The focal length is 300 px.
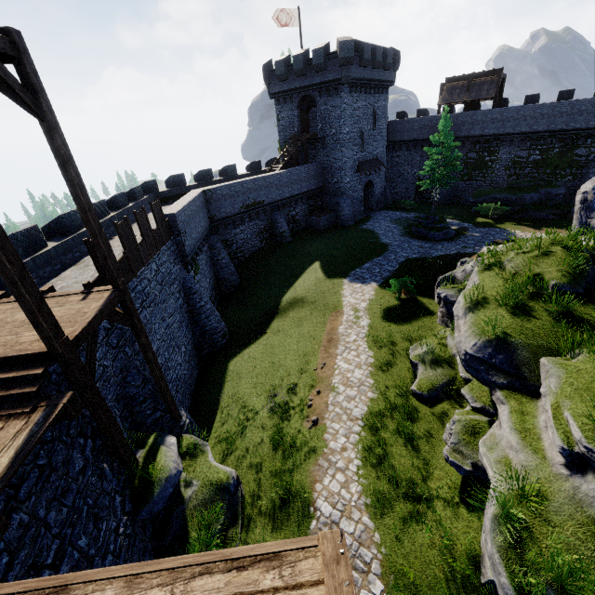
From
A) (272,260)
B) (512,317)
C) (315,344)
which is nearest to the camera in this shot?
(512,317)

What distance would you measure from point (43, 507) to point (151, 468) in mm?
2861

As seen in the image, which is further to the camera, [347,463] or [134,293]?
[134,293]

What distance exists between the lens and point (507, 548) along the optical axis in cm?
537

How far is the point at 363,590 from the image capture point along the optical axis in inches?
293

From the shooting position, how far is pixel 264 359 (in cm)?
1777

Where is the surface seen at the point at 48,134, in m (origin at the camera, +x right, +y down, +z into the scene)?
(-5.82, -3.82, 6.96)

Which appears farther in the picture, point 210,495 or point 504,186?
point 504,186

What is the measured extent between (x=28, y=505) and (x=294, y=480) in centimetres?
716

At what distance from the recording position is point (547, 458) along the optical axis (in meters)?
6.07

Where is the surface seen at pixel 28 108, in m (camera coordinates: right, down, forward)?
(-6.17, -4.34, 6.82)

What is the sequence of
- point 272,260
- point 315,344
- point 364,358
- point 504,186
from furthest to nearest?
point 504,186 → point 272,260 → point 315,344 → point 364,358

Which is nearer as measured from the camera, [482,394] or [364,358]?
[482,394]

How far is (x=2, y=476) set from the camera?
185 inches

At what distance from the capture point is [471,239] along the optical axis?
2656 centimetres

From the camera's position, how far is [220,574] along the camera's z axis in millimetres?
3311

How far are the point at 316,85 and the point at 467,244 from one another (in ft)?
72.6

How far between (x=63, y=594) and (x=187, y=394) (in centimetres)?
1367

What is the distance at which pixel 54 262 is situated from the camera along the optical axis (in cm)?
1265

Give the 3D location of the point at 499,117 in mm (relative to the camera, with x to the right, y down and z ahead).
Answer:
(22621, -20125, 33281)

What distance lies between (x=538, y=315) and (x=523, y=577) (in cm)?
635

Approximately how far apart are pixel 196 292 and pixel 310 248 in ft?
45.5

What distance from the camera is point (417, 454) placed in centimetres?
999
